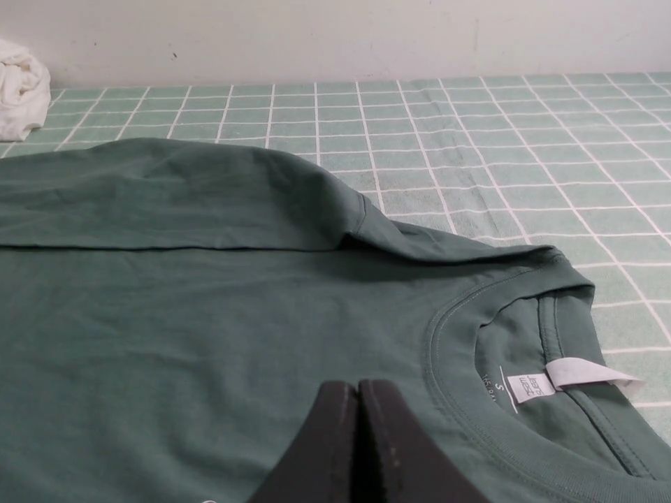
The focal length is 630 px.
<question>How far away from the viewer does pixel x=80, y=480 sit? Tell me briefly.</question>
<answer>Pixel x=80, y=480 appears at a camera distance of 288 millimeters.</answer>
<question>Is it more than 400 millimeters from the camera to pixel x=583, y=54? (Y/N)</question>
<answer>Y.</answer>
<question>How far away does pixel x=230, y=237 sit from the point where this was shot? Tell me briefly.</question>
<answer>The depth of pixel x=230, y=237 is 456 millimeters.</answer>
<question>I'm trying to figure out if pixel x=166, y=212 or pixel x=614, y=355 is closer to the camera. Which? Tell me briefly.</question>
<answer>Of pixel x=166, y=212 and pixel x=614, y=355, nearest the camera position is pixel x=614, y=355.</answer>
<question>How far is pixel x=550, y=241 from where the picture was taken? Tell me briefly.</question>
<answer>From the viewpoint of this photo, pixel x=550, y=241 is 455 millimeters away.</answer>
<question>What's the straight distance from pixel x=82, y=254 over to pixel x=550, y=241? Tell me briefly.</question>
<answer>The straight-line distance between pixel x=82, y=254 and pixel x=550, y=241 is 330 millimeters.</answer>
